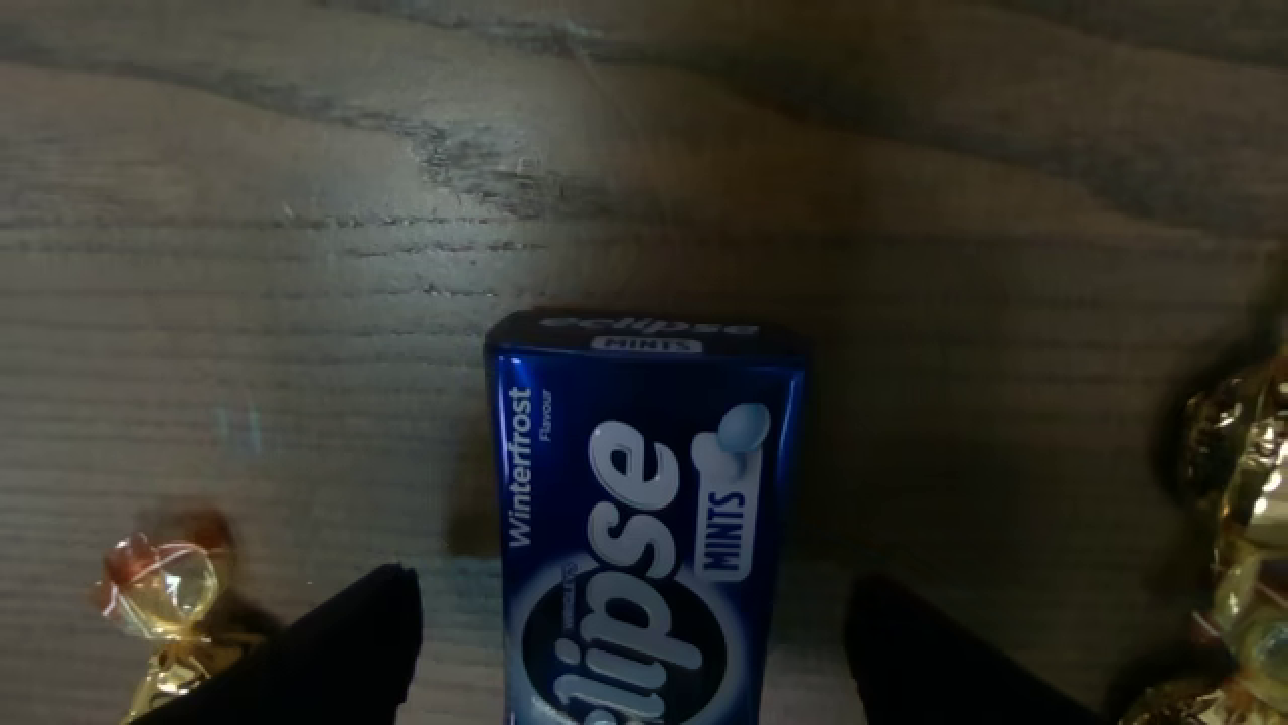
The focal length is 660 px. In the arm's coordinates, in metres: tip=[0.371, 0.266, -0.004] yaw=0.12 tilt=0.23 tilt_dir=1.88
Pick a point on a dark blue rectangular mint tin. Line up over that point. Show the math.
Dark blue rectangular mint tin: pixel (645, 502)
Where the gripper would land: (642, 571)
Error right in the image ~ 0.001 m
Error up in the image ~ 0.021 m
Image right, in the arm's axes = (cos(yaw), sin(yaw)) = (cos(0.12), sin(0.12)) = (0.993, 0.120)
Image up, in the arm's axes = (-sin(yaw), cos(yaw)) = (-0.120, 0.993)
Move = error right * image right + error up * image up = 0.001 * (0.993, 0.120) + 0.021 * (-0.120, 0.993) = (-0.002, 0.021) m
Target = tip + move = (0.371, 0.266) + (-0.002, 0.021) = (0.369, 0.287) m
Length of the move = sqrt((-0.002)**2 + 0.021**2) = 0.021 m
Lined up to begin with (within 0.02 m)? 0.021 >= 0.02, so no
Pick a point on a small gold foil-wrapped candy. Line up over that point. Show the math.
Small gold foil-wrapped candy: pixel (164, 593)
Where the gripper would land: (642, 571)
Error right in the image ~ -0.075 m
Error up in the image ~ -0.006 m
Image right, in the arm's axes = (cos(yaw), sin(yaw)) = (cos(0.12), sin(0.12)) = (0.993, 0.120)
Image up, in the arm's axes = (-sin(yaw), cos(yaw)) = (-0.120, 0.993)
Move = error right * image right + error up * image up = -0.075 * (0.993, 0.120) + (-0.006) * (-0.120, 0.993) = (-0.074, -0.015) m
Target = tip + move = (0.371, 0.266) + (-0.074, -0.015) = (0.297, 0.251) m
Length of the move = sqrt((-0.074)**2 + (-0.015)**2) = 0.076 m
Lined up to begin with (within 0.02 m)? 0.076 >= 0.02, so no
